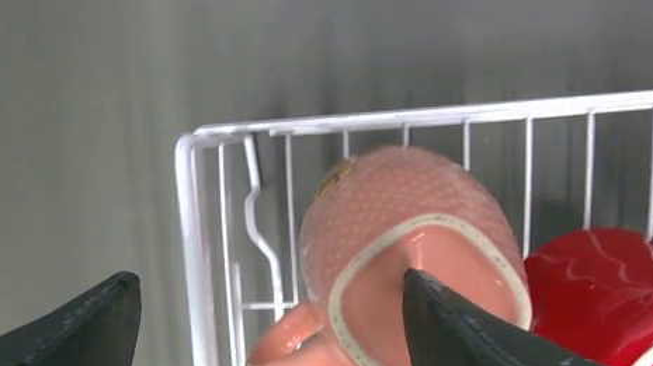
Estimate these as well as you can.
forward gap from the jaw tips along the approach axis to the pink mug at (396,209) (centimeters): 1.8
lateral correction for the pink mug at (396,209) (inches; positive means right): +1.4
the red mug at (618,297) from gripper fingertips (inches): 4.7
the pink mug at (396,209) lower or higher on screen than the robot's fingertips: higher
